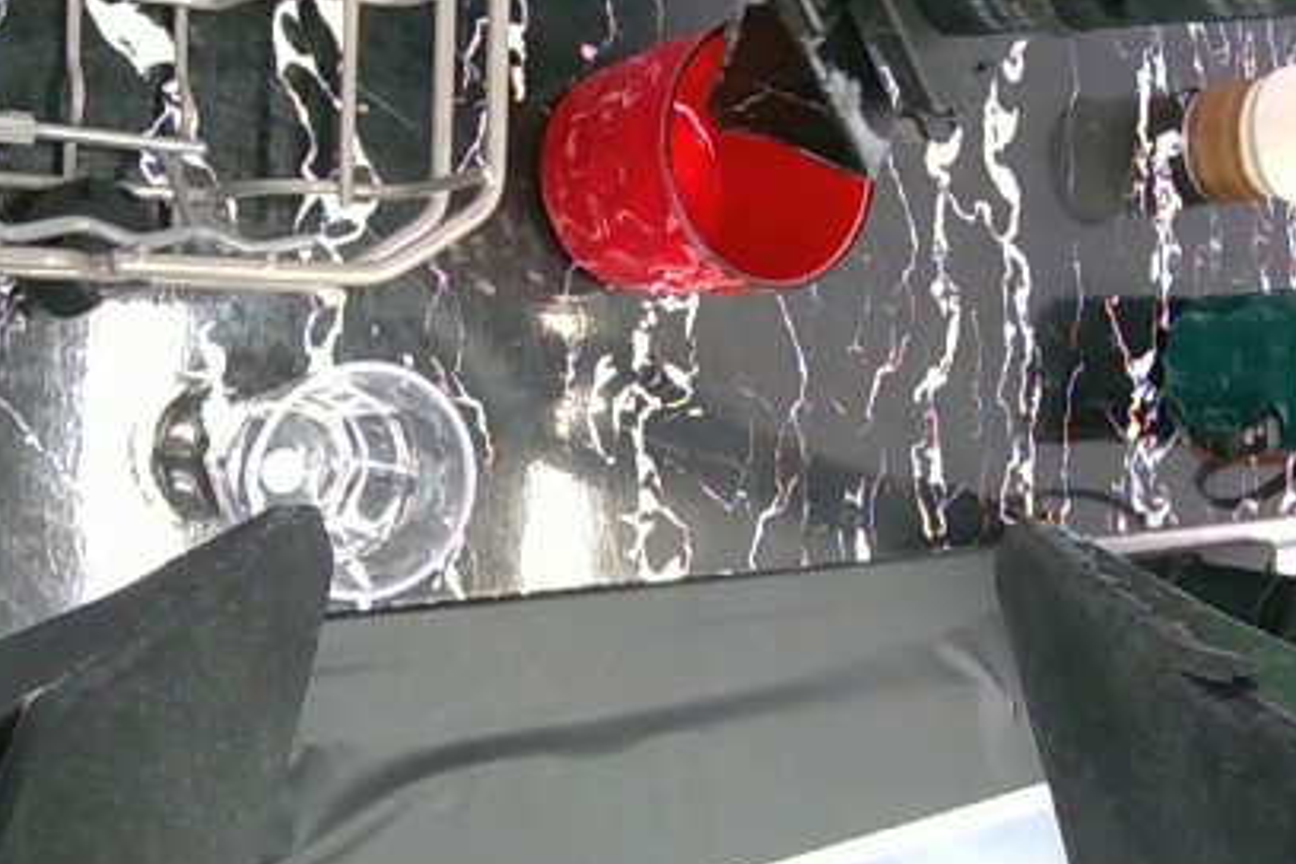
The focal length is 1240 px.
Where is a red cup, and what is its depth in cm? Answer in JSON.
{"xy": [668, 201], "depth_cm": 38.2}
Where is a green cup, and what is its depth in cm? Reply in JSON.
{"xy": [1284, 376], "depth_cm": 61.2}
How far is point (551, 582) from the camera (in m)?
0.447
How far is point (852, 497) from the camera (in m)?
0.535
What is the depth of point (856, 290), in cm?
53.5
